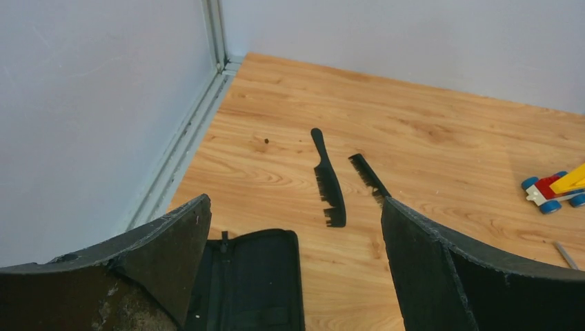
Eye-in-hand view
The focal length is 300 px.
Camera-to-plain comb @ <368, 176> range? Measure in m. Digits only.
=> 0.516
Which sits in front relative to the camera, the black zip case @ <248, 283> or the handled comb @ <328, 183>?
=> black zip case
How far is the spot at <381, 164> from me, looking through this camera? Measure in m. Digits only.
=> 0.534
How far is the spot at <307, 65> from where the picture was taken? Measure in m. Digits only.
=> 0.687
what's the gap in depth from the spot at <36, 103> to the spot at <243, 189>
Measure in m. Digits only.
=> 0.187
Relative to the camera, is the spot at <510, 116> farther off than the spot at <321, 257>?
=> Yes.
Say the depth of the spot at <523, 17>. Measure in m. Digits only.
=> 0.532
